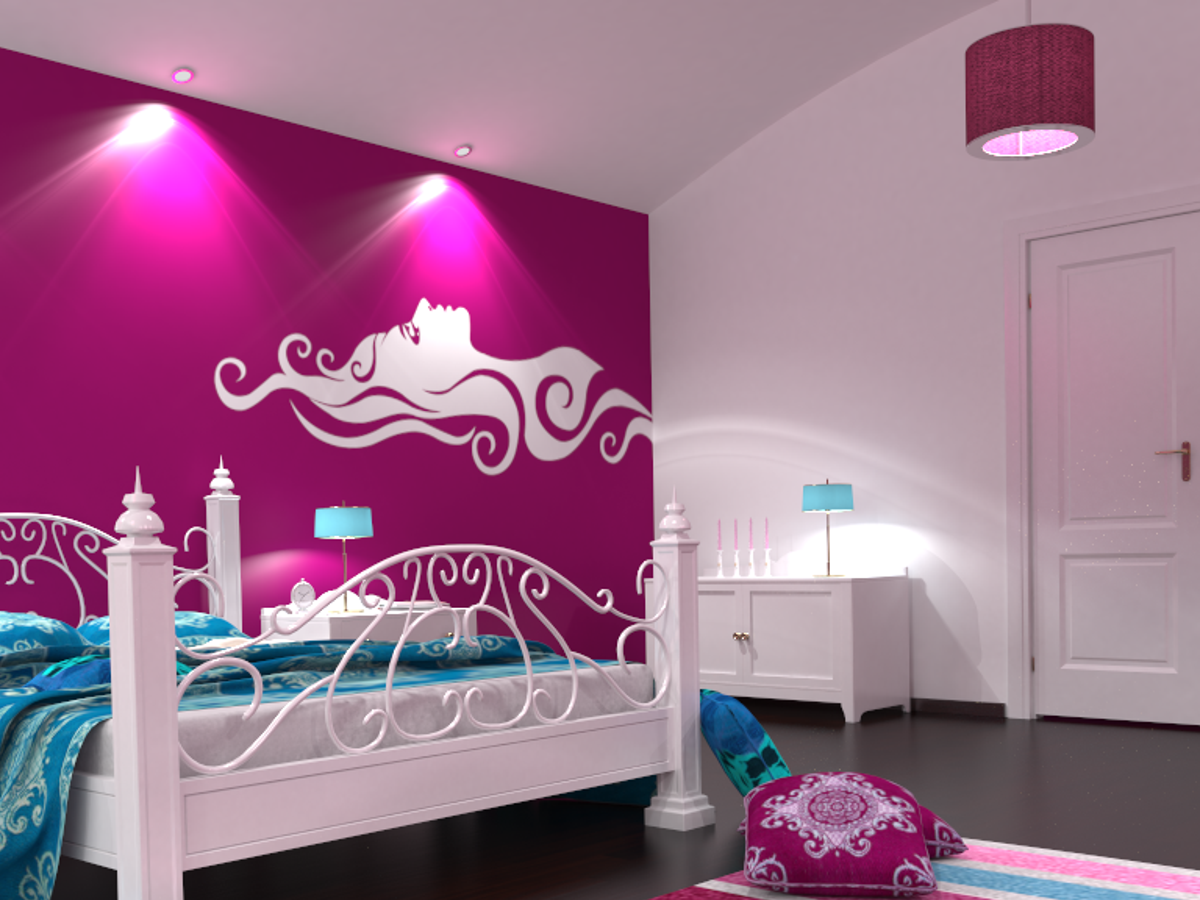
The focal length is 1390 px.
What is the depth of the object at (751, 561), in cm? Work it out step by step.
Opposite edges: (750, 517), (750, 577)
Real span: about 28.3 cm
Span in the image = 577 - 517 = 60 px
Depth = focal length * real span / span in the image = 1390 * 28.3 / 60 = 655.6 cm
